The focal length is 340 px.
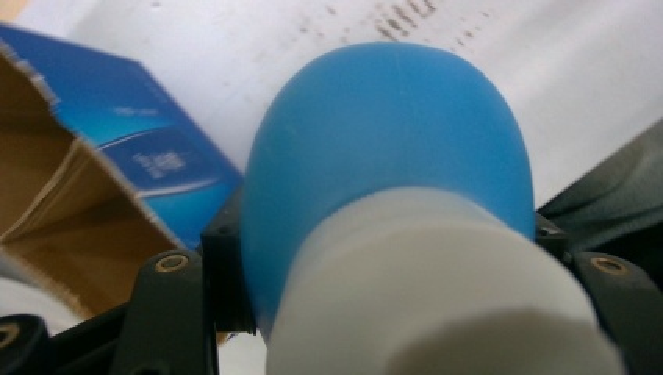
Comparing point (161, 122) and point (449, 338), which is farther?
point (161, 122)

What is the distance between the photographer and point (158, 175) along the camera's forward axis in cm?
23.3

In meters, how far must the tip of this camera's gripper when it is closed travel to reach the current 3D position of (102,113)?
0.211

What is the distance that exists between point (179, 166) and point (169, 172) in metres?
0.019

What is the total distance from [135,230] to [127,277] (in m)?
0.056

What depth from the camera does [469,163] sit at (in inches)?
3.26

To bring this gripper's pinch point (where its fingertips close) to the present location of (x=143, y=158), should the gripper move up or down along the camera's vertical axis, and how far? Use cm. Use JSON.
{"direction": "up", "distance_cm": 2.7}

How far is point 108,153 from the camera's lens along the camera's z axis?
20.4 centimetres

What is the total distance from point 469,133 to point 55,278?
276mm

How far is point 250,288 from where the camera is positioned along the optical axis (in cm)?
9.3

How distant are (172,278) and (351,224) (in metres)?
0.046

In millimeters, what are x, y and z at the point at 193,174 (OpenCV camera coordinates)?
(-113, -11, 276)

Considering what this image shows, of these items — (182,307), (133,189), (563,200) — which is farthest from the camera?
(563,200)

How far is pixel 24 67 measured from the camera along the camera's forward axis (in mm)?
198

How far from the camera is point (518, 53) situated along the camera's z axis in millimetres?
321

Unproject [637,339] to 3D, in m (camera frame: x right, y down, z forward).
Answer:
(0.057, 0.029, 0.064)

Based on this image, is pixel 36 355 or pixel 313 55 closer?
pixel 36 355

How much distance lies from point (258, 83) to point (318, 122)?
277 mm

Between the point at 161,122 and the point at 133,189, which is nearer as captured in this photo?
the point at 133,189

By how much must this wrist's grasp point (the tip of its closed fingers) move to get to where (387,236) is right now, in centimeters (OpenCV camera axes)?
(0.1, 0.2, -4.9)

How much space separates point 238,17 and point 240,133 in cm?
11.3

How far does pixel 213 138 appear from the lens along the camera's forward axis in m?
0.357

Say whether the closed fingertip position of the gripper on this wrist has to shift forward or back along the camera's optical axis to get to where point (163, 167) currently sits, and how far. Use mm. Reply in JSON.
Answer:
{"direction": "forward", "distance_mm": 131}

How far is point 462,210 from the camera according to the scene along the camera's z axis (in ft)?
0.238

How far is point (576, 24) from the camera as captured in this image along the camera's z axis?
31.2 centimetres

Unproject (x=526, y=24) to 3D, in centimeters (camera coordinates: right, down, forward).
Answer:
(18.2, -15.3, 31.5)

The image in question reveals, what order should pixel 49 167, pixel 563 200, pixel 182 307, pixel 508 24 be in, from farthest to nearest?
pixel 563 200, pixel 508 24, pixel 49 167, pixel 182 307
